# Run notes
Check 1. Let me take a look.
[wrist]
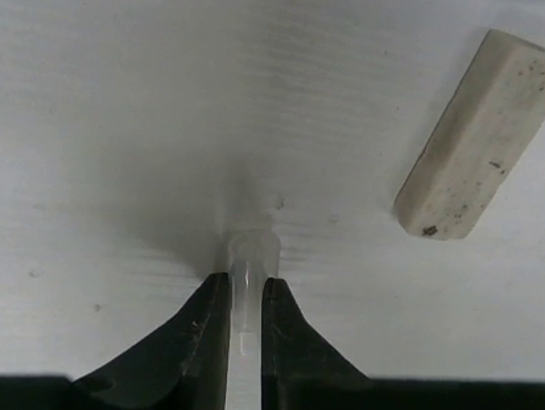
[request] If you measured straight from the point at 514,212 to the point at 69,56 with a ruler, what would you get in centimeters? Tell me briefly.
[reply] Close to 13.3 centimetres.
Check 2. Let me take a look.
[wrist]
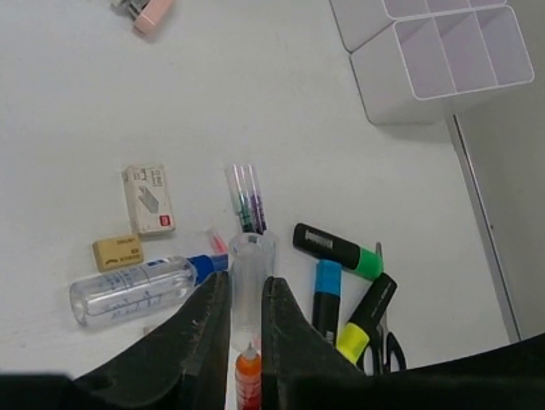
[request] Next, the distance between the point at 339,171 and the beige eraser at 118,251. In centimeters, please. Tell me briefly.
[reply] Approximately 27.2 centimetres.
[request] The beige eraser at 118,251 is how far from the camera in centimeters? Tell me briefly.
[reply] The beige eraser at 118,251 sits about 37.5 centimetres away.
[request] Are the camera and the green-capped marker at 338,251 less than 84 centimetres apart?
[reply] yes
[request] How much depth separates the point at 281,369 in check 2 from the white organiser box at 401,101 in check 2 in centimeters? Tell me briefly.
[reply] 49.4 centimetres behind.
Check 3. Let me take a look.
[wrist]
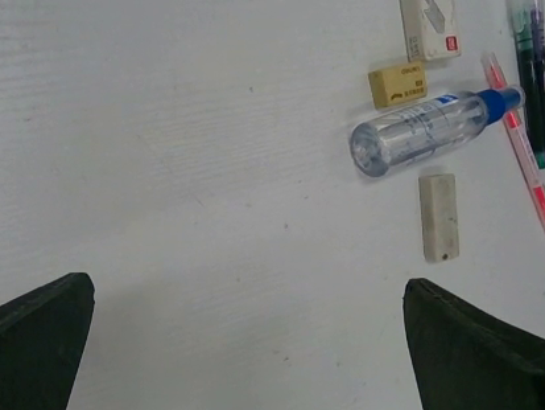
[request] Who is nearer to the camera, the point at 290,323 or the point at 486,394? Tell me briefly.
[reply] The point at 486,394, by the look of it.
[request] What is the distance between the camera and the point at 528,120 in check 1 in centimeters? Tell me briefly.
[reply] Around 12.7 centimetres.
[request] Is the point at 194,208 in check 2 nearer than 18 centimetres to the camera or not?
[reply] no
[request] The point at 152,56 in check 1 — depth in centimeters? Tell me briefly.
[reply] Maybe 10.9 centimetres.
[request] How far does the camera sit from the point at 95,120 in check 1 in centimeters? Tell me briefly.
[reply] It's about 11.4 centimetres away.
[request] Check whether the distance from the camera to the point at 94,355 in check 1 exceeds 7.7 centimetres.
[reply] yes
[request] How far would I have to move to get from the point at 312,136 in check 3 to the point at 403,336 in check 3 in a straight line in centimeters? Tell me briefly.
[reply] That's roughly 13.9 centimetres.
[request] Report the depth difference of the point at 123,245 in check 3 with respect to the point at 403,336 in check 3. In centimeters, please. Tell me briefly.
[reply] Just about -8.2 centimetres.
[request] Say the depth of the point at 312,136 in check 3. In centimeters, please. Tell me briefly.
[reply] 29.0 centimetres from the camera.
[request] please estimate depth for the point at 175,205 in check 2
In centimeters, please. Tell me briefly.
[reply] It's 42.9 centimetres away.
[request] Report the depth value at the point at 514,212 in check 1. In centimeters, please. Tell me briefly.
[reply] Looks like 16.1 centimetres.
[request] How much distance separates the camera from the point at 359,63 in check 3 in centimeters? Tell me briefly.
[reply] Around 30.6 centimetres.
